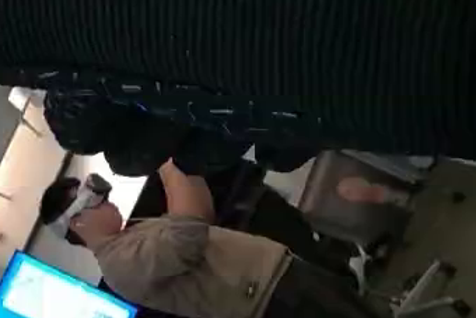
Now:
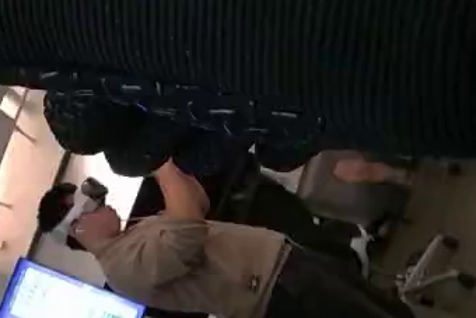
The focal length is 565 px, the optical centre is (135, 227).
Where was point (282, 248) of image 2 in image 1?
[281, 258]
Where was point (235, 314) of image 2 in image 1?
out of view
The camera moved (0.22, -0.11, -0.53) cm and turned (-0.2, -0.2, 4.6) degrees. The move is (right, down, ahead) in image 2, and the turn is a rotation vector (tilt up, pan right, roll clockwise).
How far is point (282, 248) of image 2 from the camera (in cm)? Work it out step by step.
Match in image 1: (281, 258)
Lens distortion: small
With the camera's turn undone = (281, 258) rotated by (0.2, 0.2, -4.6) degrees = (285, 244)
Parallax in y = 244 - 248 = -4 px, too small to triangulate
Depth: about 138.8 cm
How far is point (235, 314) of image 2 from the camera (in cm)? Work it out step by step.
Match in image 1: out of view, so can't triangulate
Depth: about 140.6 cm
